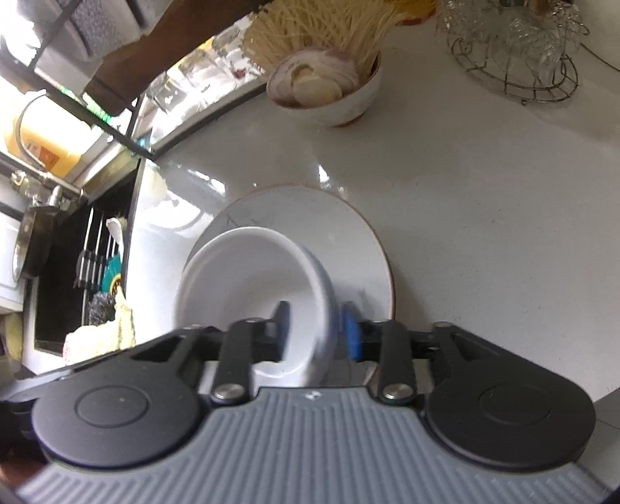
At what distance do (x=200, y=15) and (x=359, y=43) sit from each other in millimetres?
237

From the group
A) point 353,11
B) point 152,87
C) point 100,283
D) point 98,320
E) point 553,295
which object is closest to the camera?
point 553,295

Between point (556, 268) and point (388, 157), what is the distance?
0.18 metres

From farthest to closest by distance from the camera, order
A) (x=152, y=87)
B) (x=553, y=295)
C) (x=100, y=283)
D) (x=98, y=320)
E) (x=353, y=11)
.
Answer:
(x=100, y=283) > (x=98, y=320) > (x=152, y=87) > (x=353, y=11) > (x=553, y=295)

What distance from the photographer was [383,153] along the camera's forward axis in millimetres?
259

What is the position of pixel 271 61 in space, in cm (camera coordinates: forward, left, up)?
(24.2, 4.1, 17.4)

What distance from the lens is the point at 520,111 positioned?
0.696 feet

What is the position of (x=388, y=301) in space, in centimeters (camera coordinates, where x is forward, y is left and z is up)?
(16.1, -4.5, -3.8)

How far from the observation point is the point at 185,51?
1.088 feet

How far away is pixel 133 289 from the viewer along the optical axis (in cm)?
34.5

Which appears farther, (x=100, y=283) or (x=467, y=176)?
(x=100, y=283)

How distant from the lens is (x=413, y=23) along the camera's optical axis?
0.988 feet

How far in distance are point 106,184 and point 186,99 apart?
0.28 metres

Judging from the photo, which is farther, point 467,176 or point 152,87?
point 152,87

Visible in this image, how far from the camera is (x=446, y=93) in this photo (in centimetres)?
25.1

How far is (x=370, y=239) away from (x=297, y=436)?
5.71 inches

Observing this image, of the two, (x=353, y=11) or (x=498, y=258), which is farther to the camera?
(x=353, y=11)

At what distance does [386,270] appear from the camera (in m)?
0.17

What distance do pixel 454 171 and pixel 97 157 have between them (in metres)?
0.81

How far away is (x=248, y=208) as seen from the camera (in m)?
0.24

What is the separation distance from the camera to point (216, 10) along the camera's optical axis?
0.28 metres

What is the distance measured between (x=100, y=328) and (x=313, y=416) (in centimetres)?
49.4

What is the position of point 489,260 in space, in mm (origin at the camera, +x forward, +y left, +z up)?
(191, -137, -18)
